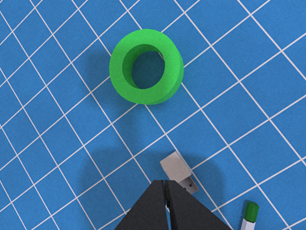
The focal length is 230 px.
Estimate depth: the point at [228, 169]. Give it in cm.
16.6cm
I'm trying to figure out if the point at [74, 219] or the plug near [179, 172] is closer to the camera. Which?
The plug near [179, 172]
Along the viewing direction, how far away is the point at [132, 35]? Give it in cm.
16.4cm
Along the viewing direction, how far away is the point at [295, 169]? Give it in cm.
15.5cm
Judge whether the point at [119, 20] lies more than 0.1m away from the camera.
Yes
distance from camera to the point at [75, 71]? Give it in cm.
19.9cm
